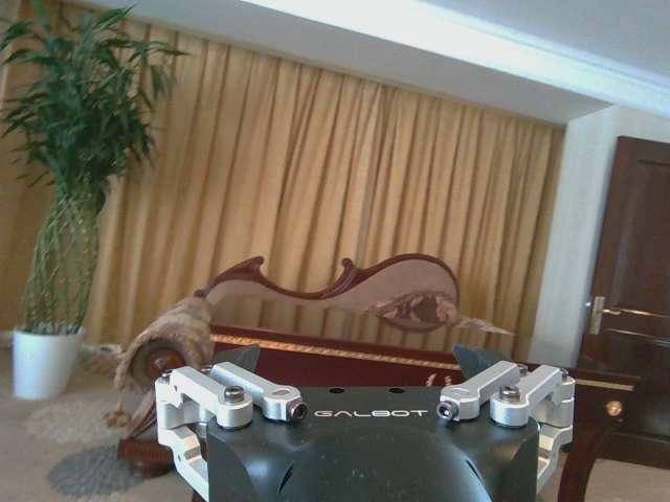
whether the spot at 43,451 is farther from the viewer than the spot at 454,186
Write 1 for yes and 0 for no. 0
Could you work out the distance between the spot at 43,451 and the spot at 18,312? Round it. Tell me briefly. Roughly 5 ft in a straight line.
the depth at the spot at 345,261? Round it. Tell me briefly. I'd estimate 9 ft.
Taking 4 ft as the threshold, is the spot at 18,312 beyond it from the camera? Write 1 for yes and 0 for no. 1
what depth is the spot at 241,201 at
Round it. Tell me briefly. Approximately 10 ft.
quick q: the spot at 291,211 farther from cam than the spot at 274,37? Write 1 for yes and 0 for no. 1
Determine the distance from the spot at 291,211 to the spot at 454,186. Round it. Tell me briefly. It comes to 4 ft.
